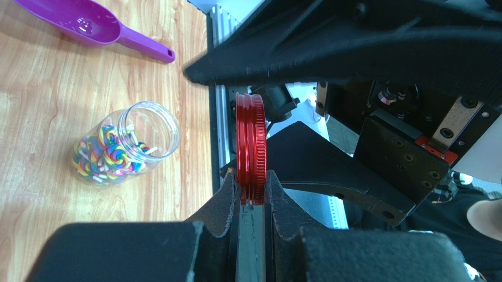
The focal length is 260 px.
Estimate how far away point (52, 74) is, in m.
0.31
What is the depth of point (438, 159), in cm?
13.0
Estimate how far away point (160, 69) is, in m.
0.45
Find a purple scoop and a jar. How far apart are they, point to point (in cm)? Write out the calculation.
Purple scoop: pixel (80, 18), depth ~ 34.2 cm
Jar: pixel (124, 147), depth ~ 27.3 cm
Offset across the image ~ 19.9 cm
Depth offset = 34.2 - 27.3 = 6.9 cm
Straight-line distance = sqrt(offset across the image**2 + depth offset**2) = sqrt(19.9**2 + 6.9**2) = 21.1 cm
